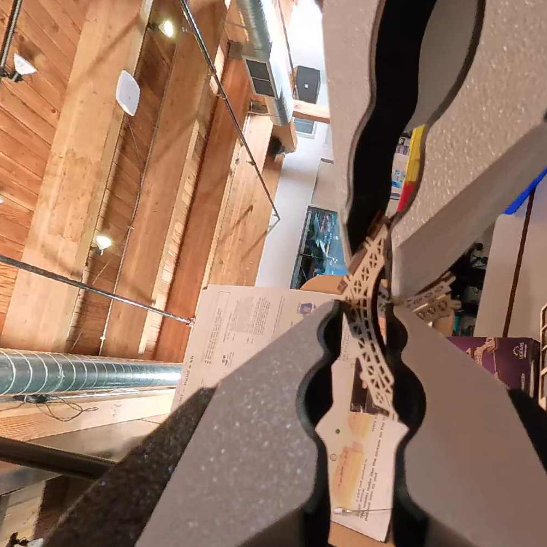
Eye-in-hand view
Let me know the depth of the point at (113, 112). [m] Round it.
3.9 m.

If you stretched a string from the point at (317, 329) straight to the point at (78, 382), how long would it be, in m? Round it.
3.3 m.

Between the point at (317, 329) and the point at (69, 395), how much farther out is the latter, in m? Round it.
3.4 m.

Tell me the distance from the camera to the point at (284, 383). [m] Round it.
0.1 m.

